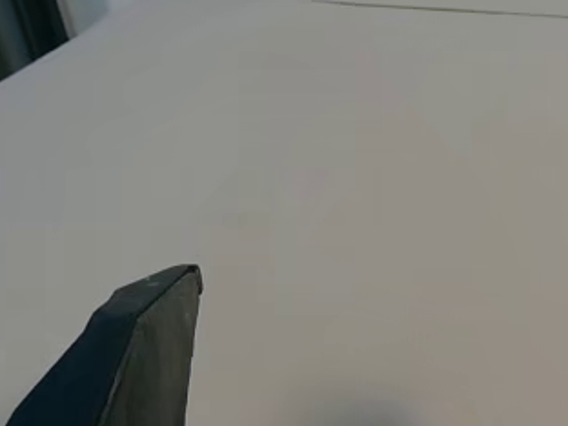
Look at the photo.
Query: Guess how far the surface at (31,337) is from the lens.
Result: The distance between the lens and the surface at (31,337) is 21.8 centimetres.
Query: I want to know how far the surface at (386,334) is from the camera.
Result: In this image, the depth of the surface at (386,334) is roughly 20.1 centimetres.
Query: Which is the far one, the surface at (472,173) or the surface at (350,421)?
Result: Comparing the surface at (472,173) with the surface at (350,421), the object at greater depth is the surface at (472,173).
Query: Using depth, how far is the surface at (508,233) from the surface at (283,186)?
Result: The distance from the surface at (508,233) to the surface at (283,186) is 8.7 centimetres.
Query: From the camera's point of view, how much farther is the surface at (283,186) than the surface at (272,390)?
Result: How much farther the surface at (283,186) is than the surface at (272,390) from the camera: 8.9 centimetres.
